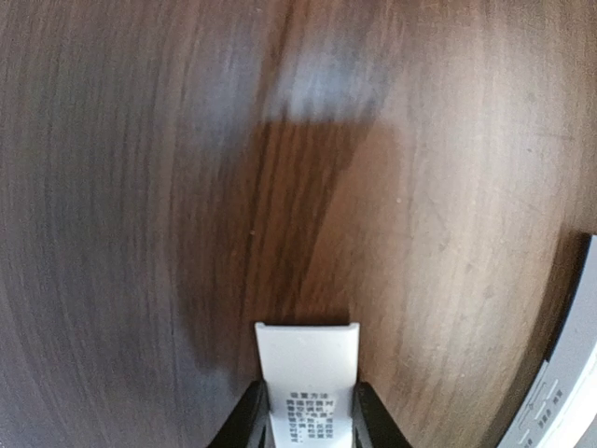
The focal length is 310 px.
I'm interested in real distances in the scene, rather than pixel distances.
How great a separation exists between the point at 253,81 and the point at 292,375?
0.083 m

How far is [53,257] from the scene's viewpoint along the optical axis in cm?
8.5

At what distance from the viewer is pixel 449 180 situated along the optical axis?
0.076m

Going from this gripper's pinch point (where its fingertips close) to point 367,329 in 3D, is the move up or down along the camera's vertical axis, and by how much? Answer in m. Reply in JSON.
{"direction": "up", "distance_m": 0.025}

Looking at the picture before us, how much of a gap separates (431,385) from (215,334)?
7.5 cm

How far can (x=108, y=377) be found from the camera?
9.8cm

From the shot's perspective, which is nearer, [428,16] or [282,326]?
[428,16]

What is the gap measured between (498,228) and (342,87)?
0.058m

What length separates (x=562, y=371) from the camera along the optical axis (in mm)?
79

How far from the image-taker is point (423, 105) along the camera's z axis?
0.071 m

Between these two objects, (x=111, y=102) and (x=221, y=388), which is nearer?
(x=111, y=102)

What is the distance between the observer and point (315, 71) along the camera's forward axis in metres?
0.070

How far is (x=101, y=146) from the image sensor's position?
0.075 meters

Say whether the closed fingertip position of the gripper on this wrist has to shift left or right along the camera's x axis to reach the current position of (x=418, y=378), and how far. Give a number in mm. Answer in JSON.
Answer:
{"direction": "right", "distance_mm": 37}

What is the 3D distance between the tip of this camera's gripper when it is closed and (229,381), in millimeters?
27

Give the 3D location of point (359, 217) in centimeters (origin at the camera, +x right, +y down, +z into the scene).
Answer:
(1.4, -0.4, 7.9)

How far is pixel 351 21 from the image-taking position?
66 millimetres

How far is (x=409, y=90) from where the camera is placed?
0.070 meters

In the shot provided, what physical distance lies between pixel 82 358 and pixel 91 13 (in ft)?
0.403

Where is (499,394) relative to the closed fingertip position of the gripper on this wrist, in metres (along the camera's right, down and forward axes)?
(0.075, 0.011, 0.004)

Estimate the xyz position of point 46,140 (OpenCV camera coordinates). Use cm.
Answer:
(-8.3, -3.0, 7.4)

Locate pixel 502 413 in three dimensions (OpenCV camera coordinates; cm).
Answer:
(8.3, 7.6, 10.0)

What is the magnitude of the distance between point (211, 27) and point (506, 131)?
0.274 feet

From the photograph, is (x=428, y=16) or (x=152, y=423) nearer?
(x=428, y=16)

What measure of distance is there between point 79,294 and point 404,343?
10.9 centimetres
